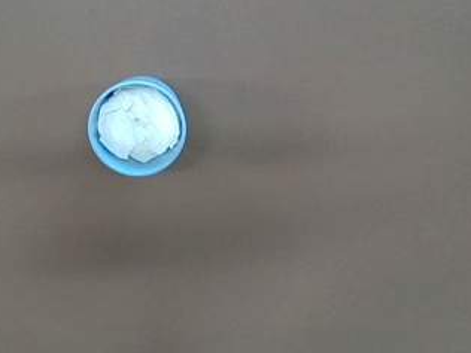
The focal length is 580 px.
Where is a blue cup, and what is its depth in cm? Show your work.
Location: (128, 167)
Opposite edges: (88, 126), (185, 126)
Apparent size = 185 - 88 = 97 px
Physical size ≈ 7.9 cm
Depth = focal length · physical size / apparent size = 580 · 7.9 / 97 = 47.2 cm
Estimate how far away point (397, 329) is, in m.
0.637
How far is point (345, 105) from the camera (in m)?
0.563
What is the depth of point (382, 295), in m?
0.624
